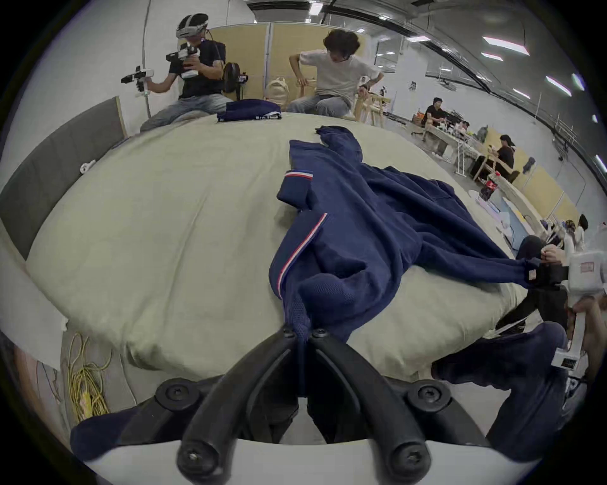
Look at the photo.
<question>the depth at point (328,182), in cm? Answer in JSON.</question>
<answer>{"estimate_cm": 27.6}</answer>
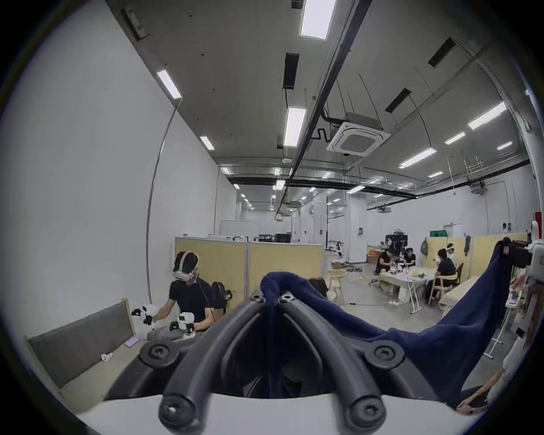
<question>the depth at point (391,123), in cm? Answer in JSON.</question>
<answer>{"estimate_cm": 393.6}</answer>
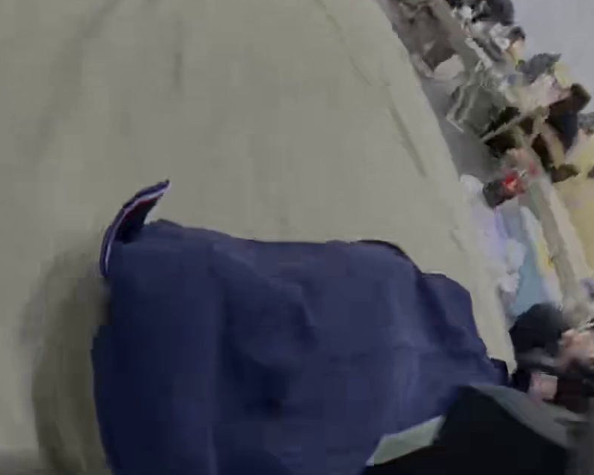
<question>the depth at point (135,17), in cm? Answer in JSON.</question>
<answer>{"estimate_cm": 31.5}</answer>
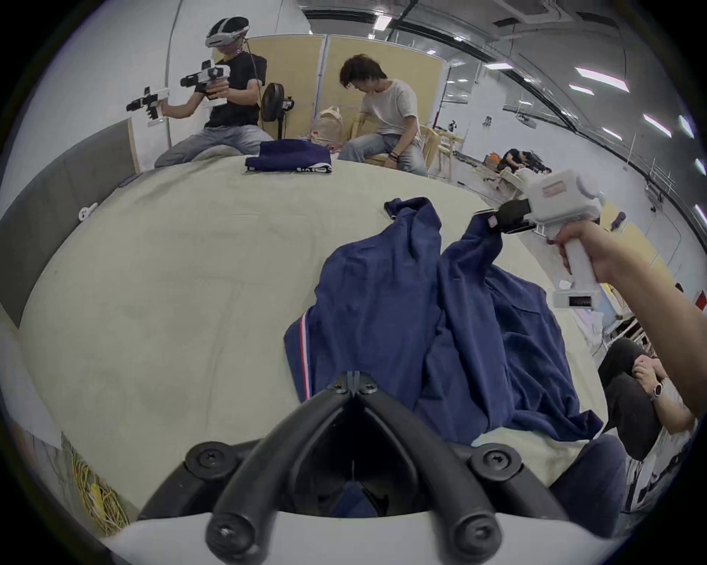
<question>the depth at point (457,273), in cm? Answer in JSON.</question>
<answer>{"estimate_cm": 33.3}</answer>
